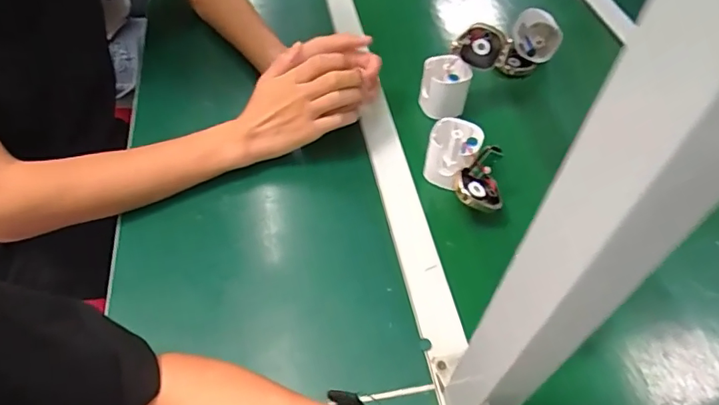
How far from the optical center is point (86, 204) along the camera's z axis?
0.523 meters

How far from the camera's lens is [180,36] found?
0.759 metres

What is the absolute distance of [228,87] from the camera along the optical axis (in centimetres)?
72.3

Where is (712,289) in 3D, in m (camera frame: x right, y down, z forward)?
(0.404, 0.100, 0.580)

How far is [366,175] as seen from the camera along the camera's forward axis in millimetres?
604

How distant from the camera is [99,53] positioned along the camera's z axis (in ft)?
2.250

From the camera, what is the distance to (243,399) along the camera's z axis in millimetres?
332

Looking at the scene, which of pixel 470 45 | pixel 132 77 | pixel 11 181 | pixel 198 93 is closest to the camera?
pixel 11 181

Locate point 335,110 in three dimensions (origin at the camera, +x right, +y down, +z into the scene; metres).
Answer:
(-0.028, -0.106, 0.571)

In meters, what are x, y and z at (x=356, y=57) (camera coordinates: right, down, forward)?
(-0.004, -0.176, 0.606)

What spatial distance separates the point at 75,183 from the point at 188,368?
0.274 meters

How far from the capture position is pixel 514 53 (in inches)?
29.34

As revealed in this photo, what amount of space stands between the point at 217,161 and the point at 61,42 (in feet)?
0.898

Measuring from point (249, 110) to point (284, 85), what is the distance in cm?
5.2

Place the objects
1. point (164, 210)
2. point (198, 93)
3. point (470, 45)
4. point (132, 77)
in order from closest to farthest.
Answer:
1. point (164, 210)
2. point (470, 45)
3. point (198, 93)
4. point (132, 77)

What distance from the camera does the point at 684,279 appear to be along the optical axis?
1.930 ft

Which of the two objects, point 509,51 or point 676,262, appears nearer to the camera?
point 676,262

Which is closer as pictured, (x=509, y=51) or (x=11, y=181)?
(x=11, y=181)

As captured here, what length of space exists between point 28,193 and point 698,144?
55.6cm

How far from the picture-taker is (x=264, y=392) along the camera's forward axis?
1.093 feet

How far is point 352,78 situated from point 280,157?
13.0 cm

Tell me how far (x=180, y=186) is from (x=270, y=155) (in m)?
0.111
